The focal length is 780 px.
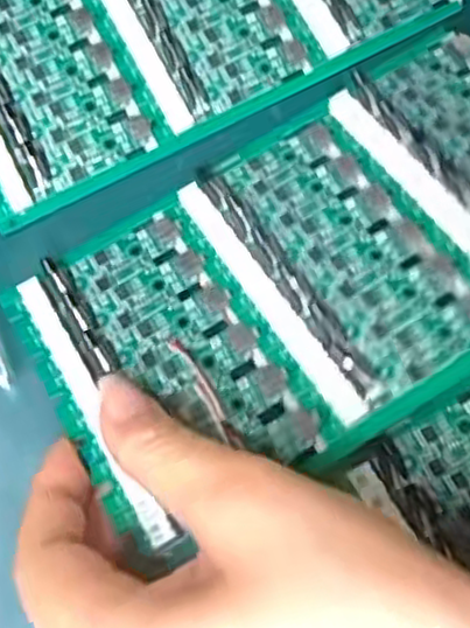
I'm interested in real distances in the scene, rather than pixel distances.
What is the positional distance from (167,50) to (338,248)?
9.6cm

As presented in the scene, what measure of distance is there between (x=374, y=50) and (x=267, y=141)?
0.053 metres

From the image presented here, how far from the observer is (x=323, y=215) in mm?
262

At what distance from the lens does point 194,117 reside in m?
0.274

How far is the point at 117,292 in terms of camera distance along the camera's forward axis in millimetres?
259

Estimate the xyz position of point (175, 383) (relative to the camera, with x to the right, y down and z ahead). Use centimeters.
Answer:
(-1.9, 2.1, 24.4)

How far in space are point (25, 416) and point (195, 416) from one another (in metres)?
0.060

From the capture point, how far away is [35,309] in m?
0.254

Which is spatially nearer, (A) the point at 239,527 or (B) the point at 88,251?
(A) the point at 239,527

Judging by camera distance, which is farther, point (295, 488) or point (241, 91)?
point (241, 91)

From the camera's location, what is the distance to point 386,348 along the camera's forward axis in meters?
0.241

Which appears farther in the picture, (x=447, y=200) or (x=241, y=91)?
(x=241, y=91)

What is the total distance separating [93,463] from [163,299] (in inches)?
2.21

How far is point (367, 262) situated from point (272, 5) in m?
0.106

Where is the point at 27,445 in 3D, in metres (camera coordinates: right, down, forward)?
(-0.067, 0.042, 0.256)

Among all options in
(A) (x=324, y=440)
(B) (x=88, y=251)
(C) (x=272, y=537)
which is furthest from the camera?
(B) (x=88, y=251)

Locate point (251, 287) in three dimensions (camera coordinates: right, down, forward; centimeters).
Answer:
(0.5, -0.9, 25.2)

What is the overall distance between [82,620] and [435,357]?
0.401 ft

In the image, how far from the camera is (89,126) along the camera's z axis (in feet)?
0.894

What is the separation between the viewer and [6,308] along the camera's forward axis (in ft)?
0.857

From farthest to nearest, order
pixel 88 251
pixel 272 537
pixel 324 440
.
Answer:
pixel 88 251
pixel 324 440
pixel 272 537

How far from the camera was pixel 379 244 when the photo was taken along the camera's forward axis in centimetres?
25.5

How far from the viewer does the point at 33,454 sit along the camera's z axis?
0.836 ft
